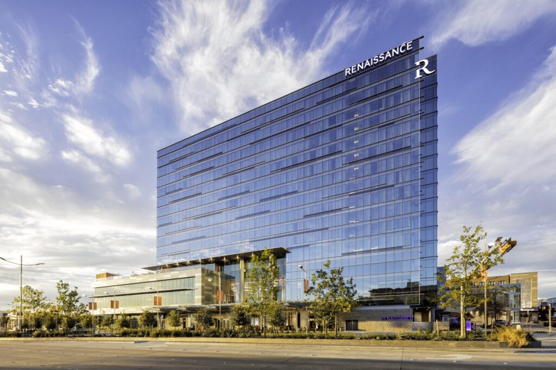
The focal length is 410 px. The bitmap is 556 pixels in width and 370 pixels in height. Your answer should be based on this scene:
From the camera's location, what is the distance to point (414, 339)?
118 ft

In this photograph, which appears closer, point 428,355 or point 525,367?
point 525,367

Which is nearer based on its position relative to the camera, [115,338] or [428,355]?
[428,355]

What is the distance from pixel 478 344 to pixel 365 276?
143 ft

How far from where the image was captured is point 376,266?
2928 inches

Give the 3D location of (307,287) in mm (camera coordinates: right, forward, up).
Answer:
(3726, 51938, -12955)

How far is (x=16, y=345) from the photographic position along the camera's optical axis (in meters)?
50.7

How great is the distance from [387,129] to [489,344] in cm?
5122

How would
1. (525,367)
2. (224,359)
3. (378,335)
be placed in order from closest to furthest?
(525,367) < (224,359) < (378,335)

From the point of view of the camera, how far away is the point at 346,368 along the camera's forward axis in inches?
864

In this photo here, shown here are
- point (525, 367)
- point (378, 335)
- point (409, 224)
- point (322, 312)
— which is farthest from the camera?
point (409, 224)

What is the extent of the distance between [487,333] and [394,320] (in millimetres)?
30027

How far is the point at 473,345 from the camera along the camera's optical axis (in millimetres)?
32062

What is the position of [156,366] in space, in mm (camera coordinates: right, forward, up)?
(-7175, 24281, -10691)

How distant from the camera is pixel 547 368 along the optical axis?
71.3 feet

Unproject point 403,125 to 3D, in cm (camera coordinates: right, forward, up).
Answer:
(2293, 7525, 1085)

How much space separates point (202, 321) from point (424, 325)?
122 feet

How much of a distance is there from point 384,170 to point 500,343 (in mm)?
47553

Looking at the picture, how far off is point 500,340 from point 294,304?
46.1 metres

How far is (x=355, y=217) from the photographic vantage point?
258 ft

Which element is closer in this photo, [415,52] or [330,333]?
[330,333]

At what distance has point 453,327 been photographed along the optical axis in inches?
2987

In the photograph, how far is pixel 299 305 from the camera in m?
77.1
